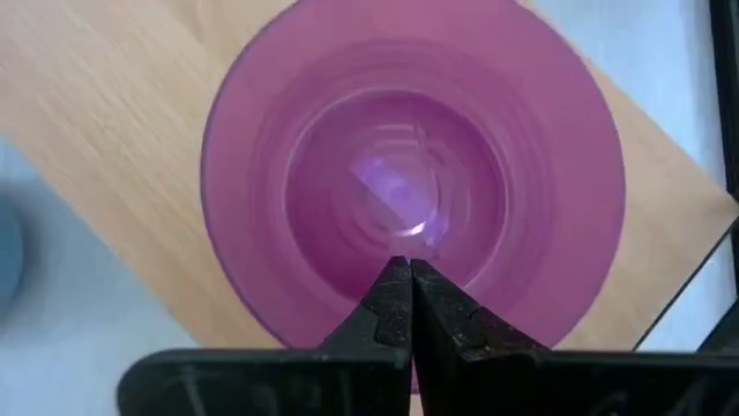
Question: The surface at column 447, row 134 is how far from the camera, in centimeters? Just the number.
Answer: 14.1

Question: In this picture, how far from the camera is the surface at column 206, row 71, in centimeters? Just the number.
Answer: 14.5

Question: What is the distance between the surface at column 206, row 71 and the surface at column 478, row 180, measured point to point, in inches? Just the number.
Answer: 4.5

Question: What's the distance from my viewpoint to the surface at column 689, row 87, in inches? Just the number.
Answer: 13.4

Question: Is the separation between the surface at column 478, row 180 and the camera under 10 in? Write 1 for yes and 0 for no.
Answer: 1

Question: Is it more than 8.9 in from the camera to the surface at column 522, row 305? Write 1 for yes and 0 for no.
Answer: 0

